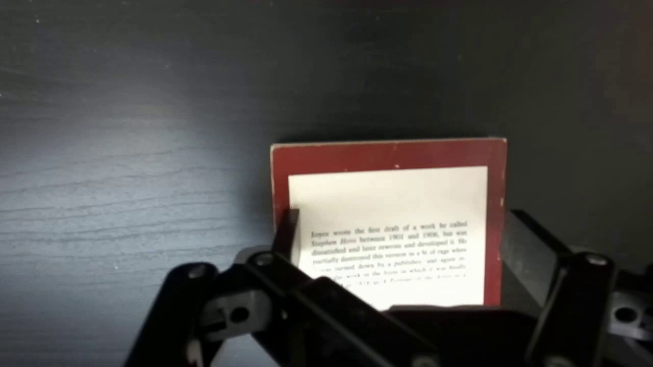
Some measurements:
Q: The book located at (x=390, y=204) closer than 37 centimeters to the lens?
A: yes
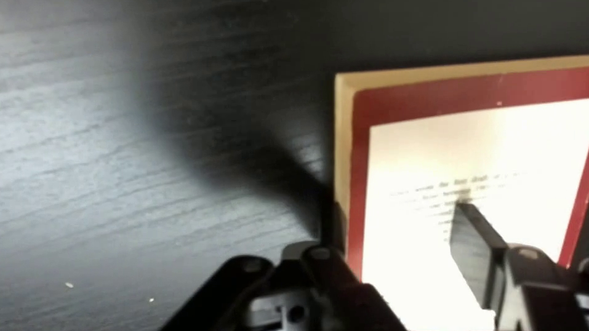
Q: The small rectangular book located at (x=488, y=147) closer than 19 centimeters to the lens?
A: yes
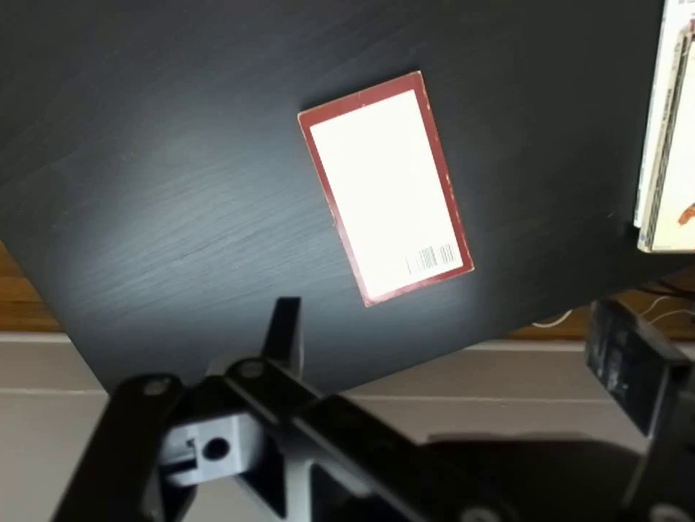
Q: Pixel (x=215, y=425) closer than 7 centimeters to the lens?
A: no
